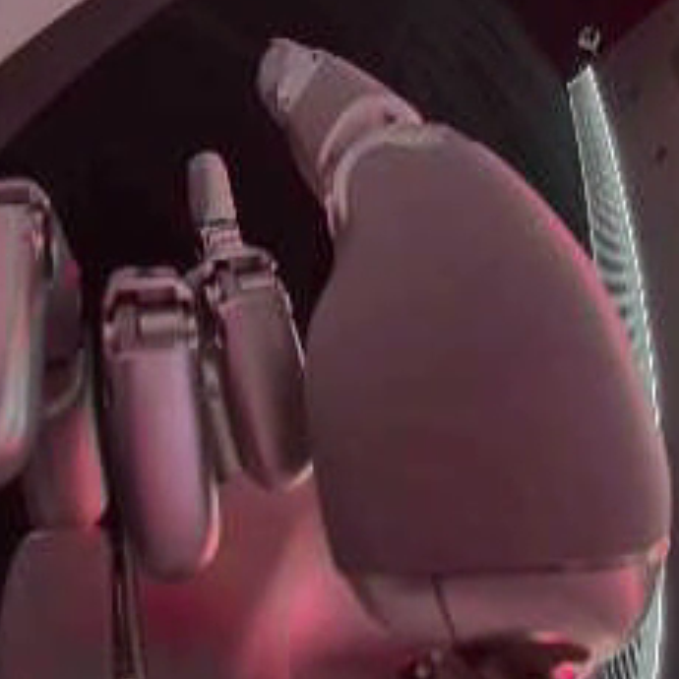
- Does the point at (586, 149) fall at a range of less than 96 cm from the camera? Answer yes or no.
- No.
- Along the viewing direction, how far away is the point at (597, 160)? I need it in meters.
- It's about 1.867 m away.
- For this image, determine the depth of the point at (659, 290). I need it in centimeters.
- 136.2 cm, roughly.
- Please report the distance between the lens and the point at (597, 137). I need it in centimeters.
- Approximately 191.8 cm.
